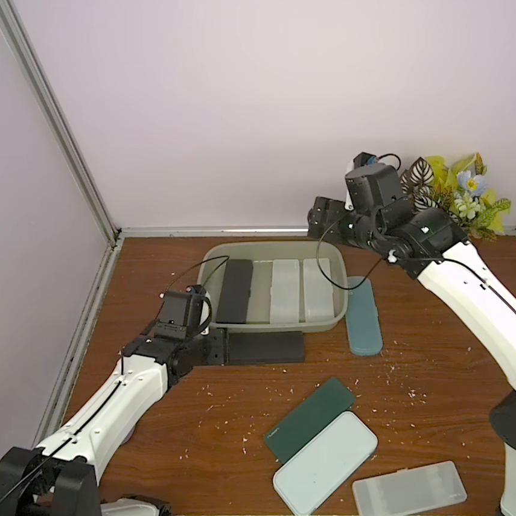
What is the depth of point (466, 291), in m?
0.505
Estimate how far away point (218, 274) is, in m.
1.137
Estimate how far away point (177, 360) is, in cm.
62.1
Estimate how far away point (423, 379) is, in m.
0.955
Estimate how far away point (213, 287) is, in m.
1.101
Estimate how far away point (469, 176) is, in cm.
95.1
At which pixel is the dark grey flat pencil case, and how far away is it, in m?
(283, 346), 0.990 m
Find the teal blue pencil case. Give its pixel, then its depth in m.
(363, 315), 1.044 m
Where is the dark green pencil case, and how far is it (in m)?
(323, 408), 0.898 m
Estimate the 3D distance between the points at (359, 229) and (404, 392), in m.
0.467
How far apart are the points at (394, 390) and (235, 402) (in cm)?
34.0
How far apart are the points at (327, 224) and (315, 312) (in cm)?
38.3
